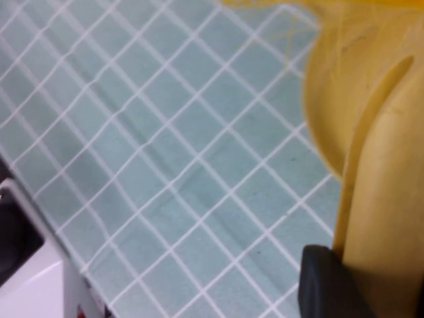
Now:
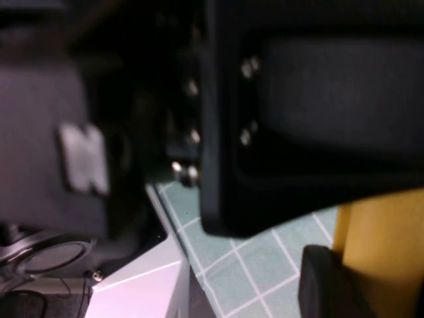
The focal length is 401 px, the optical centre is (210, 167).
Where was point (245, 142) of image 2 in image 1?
out of view
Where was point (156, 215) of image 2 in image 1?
[31, 222]
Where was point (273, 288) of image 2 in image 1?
[149, 267]
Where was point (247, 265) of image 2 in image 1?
[123, 252]
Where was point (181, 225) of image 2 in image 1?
[58, 227]
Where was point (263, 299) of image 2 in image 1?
[141, 280]
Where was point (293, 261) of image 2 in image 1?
[162, 238]
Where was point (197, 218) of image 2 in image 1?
[71, 217]
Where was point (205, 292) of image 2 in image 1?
[90, 286]
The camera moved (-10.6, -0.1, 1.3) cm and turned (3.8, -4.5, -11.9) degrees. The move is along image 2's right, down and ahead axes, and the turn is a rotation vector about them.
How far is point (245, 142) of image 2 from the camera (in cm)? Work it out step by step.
Match in image 1: out of view, so can't triangulate
Depth ≈ 7.3 cm
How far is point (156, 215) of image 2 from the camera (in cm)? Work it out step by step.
Match in image 1: (31, 222)
Lens distortion: small
Without the rotation = (31, 222) rotated by (-3.8, 4.5, 11.9) degrees = (56, 213)
Shift in x = 56 - 156 = -100 px
Pixels from centre = 56 - 210 = -154 px
Depth = (focal length * move right - pixels from centre * move ahead) / shift = (401 * (-10.6) - (-154) * 1.3) / (-100) = (-4250.6 - (-200.2)) / (-100) = -4050.4 / (-100) = 40.5 cm
